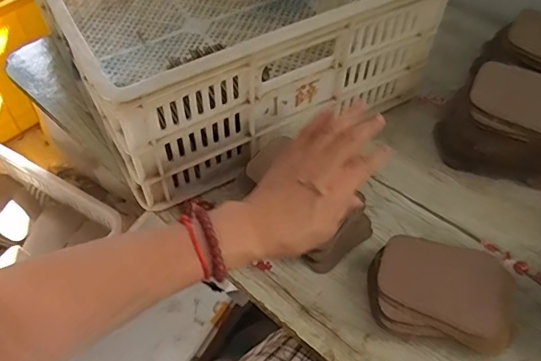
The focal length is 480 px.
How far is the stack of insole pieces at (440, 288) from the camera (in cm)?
46.4
